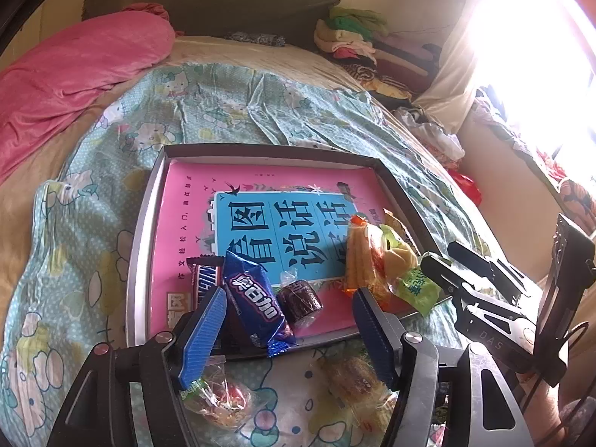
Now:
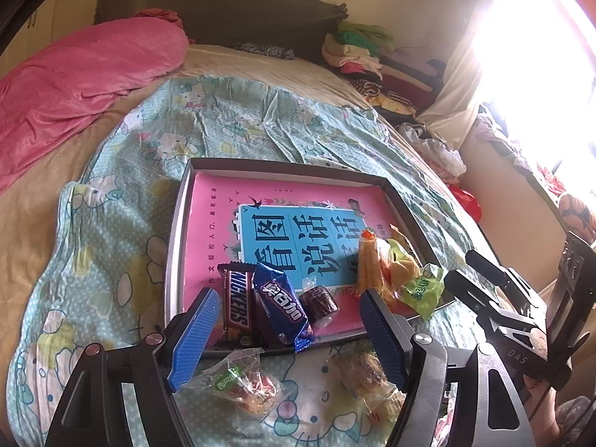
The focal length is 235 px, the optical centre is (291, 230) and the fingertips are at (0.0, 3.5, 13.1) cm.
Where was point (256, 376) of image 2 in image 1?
[222, 387]
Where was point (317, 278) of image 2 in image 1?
[299, 271]
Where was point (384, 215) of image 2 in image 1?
[377, 199]
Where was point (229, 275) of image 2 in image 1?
[197, 271]
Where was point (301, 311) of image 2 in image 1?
[277, 308]
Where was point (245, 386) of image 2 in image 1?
[207, 398]
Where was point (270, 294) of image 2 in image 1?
[241, 287]
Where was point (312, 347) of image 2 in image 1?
[292, 351]
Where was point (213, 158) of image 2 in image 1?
[189, 144]
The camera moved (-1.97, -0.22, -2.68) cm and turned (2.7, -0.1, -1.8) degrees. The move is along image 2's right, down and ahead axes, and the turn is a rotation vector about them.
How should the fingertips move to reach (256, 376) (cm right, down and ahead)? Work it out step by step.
Match in image 1: (222, 387)
Lens distortion: too large to triangulate
Estimated depth ~ 12.9 cm
Right of the camera ~ -2.3 cm
Down from the camera ~ 9.4 cm
Offset = (right, down, depth) - fingertips = (-2.3, 9.4, 12.9) - (0.0, 3.5, 13.1) = (-2.3, 5.9, -0.2) cm
If I closed now, would that point be between the fingertips? no
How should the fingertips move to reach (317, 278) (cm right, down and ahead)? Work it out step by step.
Match in image 1: (299, 271)
Lens distortion: small
With the camera's turn undone = (299, 271) rotated by (-2.7, 0.1, 1.8) degrees = (298, 283)
Parallax in x = 298 - 317 = -19 px
Pixels from centre = 298 - 291 = 7 px
Depth = (focal length * move right - pixels from centre * move ahead) / parallax = (235 * (-1.97) - 7 * (-2.68)) / (-19) = (-462.95 - (-18.76)) / (-19) = -444.19 / (-19) = 23.4 cm
Right of the camera ~ 2.7 cm
Down from the camera ~ 5.0 cm
Offset = (right, down, depth) - fingertips = (2.7, 5.0, 23.4) - (0.0, 3.5, 13.1) = (2.7, 1.5, 10.3) cm
If I closed now, would that point be between the fingertips? no
